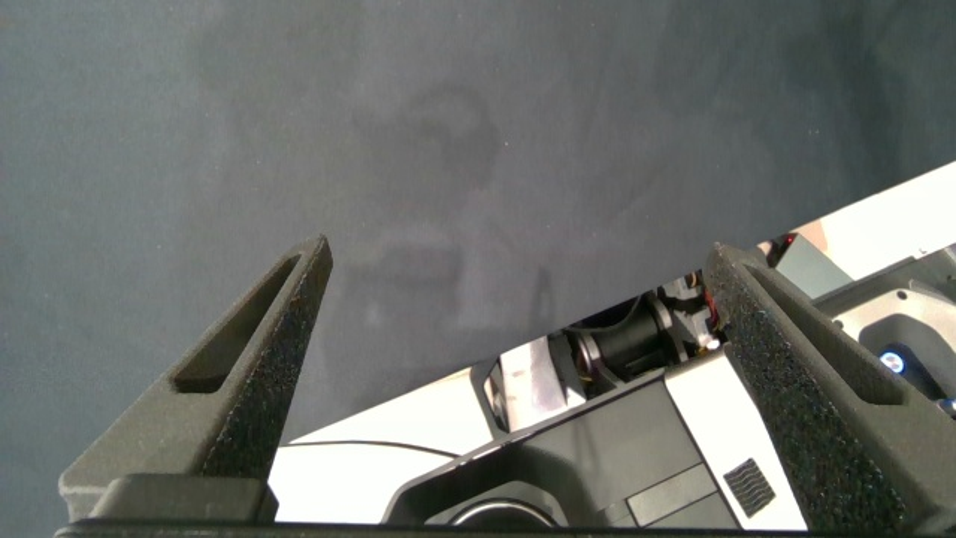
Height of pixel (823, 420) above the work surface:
0.208 metres
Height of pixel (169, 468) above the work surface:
0.207 metres
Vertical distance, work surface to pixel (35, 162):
0.000 metres
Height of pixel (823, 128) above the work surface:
0.000 metres
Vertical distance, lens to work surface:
0.275 metres
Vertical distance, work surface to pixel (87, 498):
0.208 metres
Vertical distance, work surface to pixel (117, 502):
0.213 metres
